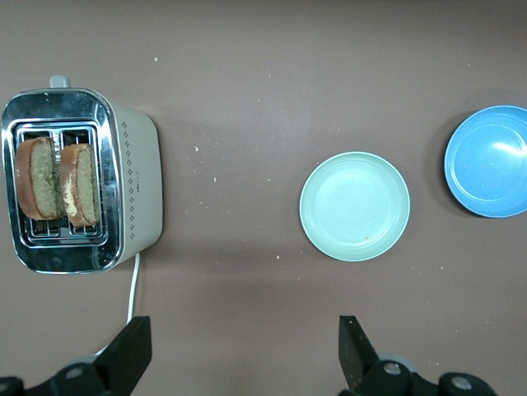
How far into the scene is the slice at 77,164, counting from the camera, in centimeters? Approximately 37.8cm.
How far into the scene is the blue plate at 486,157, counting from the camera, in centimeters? Approximately 57.2cm.
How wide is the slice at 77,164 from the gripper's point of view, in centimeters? Just about 4.1cm.
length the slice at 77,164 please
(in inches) 4.0in end to end.
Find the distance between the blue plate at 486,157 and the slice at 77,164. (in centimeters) Roughly 65.4cm.
